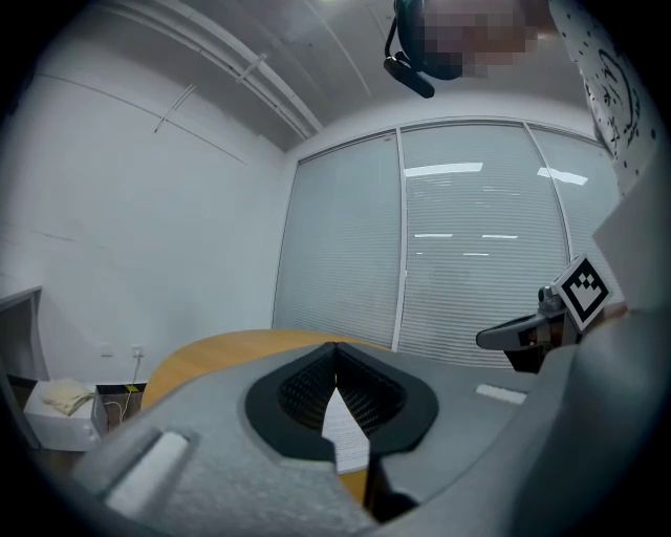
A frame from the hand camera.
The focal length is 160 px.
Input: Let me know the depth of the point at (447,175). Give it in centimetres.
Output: 84.3 cm
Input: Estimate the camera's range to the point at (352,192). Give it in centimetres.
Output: 120.0 cm
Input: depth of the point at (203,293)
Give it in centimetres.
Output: 107.7 cm
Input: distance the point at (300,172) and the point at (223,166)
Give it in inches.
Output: 31.5 in
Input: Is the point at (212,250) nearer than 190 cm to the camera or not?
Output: yes
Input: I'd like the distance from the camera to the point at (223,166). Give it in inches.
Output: 46.4 in
